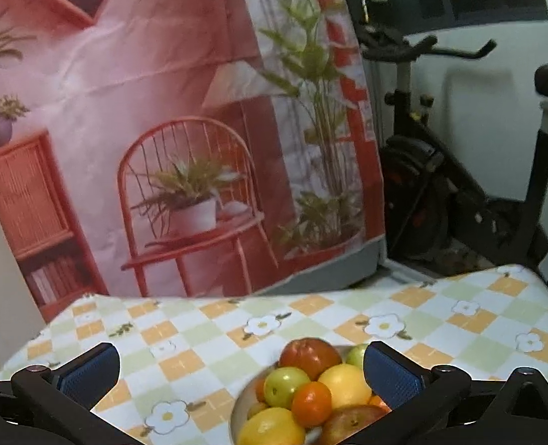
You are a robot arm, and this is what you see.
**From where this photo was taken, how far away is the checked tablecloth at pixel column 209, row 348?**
about 20.3 inches

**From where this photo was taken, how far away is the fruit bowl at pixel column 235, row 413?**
about 13.9 inches

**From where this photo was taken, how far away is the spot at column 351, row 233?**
about 54.3 inches

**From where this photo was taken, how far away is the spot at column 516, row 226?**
about 40.2 inches

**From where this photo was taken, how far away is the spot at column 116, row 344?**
about 22.1 inches

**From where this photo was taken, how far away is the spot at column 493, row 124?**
about 48.9 inches

